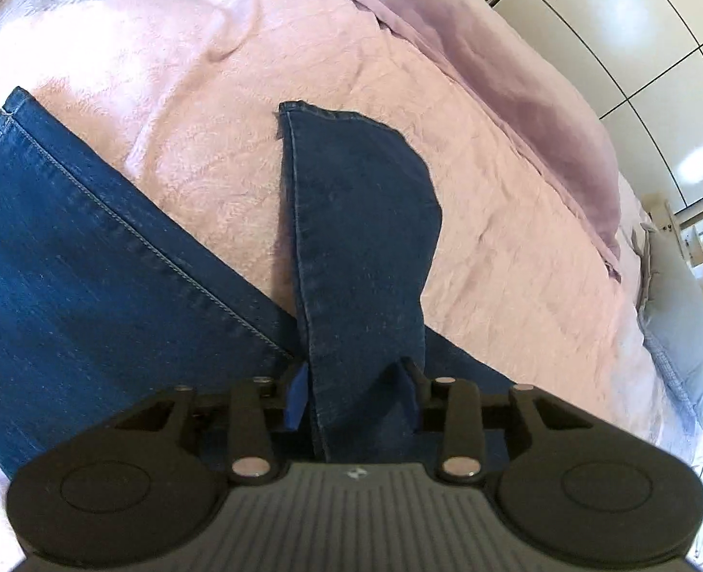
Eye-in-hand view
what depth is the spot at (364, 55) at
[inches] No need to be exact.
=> about 15 in
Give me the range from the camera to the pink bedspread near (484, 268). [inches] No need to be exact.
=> about 14 in
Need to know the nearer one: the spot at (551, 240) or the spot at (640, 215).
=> the spot at (551, 240)
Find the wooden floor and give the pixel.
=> not in the image
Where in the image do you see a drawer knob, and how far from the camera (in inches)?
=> drawer knob not visible
